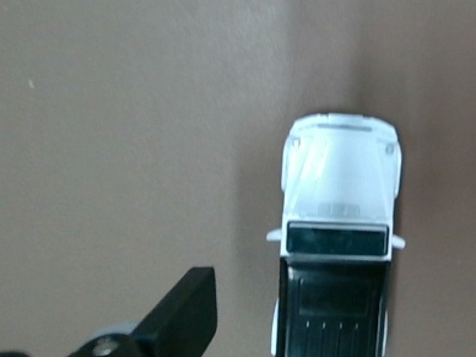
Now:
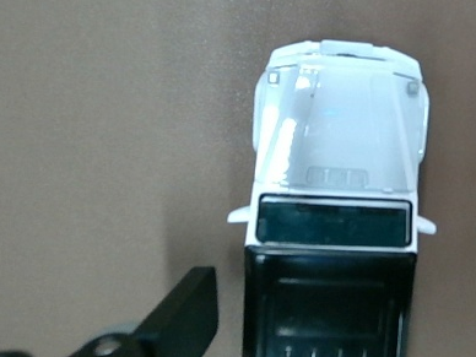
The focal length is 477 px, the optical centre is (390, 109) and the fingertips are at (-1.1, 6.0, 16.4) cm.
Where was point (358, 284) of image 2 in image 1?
[353, 281]
